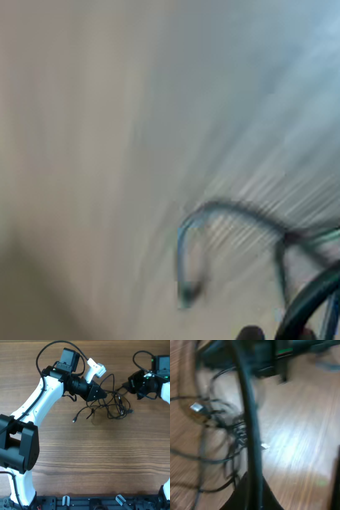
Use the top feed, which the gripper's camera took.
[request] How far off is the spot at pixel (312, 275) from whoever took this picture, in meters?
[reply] Estimated at 0.221m.
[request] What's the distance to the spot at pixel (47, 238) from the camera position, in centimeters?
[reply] Looks like 67.7cm.
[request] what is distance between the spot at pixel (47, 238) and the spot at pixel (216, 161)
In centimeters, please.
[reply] ~47.5cm
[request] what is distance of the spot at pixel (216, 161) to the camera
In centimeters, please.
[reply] Somewhere near 23.7cm.
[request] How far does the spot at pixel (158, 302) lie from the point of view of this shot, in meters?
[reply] Roughly 0.440m.
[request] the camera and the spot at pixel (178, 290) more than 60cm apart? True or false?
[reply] false
